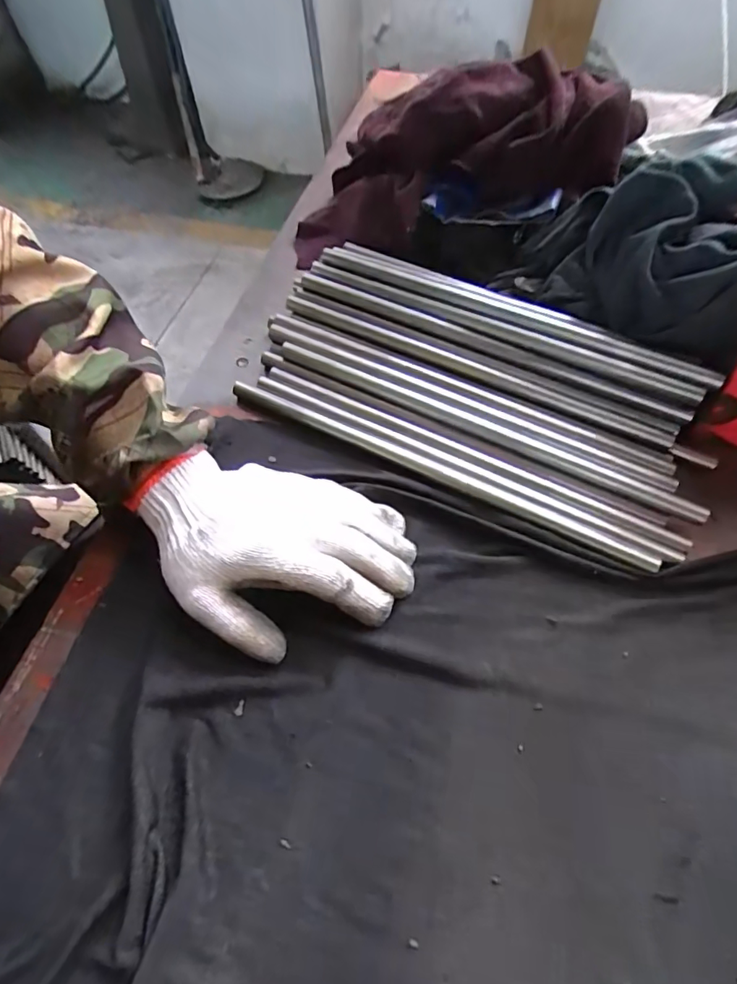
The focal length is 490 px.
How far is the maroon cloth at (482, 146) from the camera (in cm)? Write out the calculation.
Opposite edges: (295, 234), (646, 112)
Actual span ≈ 38.0 cm
Apparent span = √((646 - 295)² + (234 - 112)²) = 372 px
Depth = focal length · actual span / apparent span = 490 · 38.0 / 372 = 50.1 cm
